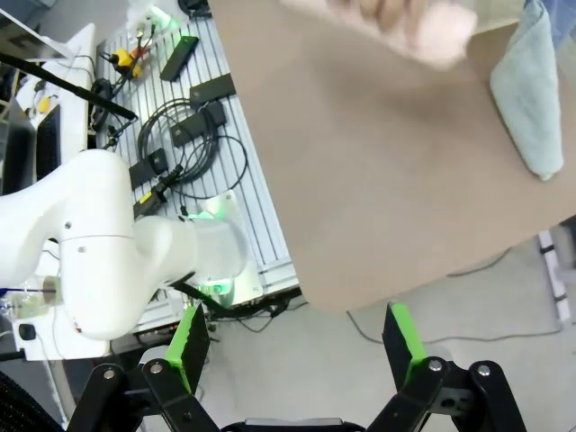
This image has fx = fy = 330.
What's the distance from my viewpoint to pixel (389, 195)? Tell me briefly.
The depth of pixel (389, 195) is 19.0 inches.

Which one is farther, camera-wise: pixel (46, 54) or pixel (433, 279)? Tell me briefly.
Of pixel (46, 54) and pixel (433, 279), the one farther from the camera is pixel (46, 54).

From where this photo was taken, how far away is pixel (356, 379)? Tell me briefly.
From the viewpoint of this photo, pixel (356, 379) is 51.5 inches away.

Given 20 inches, is pixel (109, 138) nearer the camera than that?
no

Is pixel (99, 114) further back in the scene than pixel (335, 405)?
no

